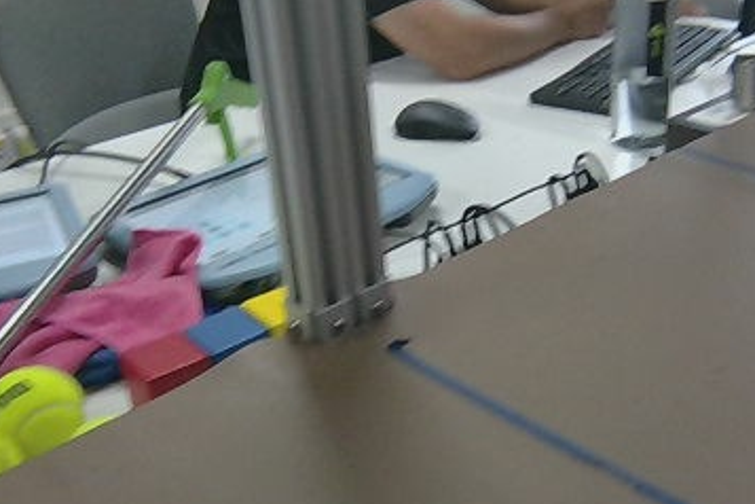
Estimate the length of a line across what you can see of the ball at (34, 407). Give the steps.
True span ≈ 5.9 cm
Edges: (12, 439), (59, 371)
Span in the image = √((59 − 12)² + (439 − 371)²) = 83 px
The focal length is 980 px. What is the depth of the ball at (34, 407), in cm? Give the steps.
Depth = focal length × true span / span in the image = 980 × 5.9 / 83 = 69.7 cm
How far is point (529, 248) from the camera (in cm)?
81.7
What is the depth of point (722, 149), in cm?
102.8
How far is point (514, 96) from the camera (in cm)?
137.2
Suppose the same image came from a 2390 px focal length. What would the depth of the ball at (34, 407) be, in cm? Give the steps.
Depth = focal length × true span / span in the image = 2390 × 5.9 / 83 = 169.9 cm
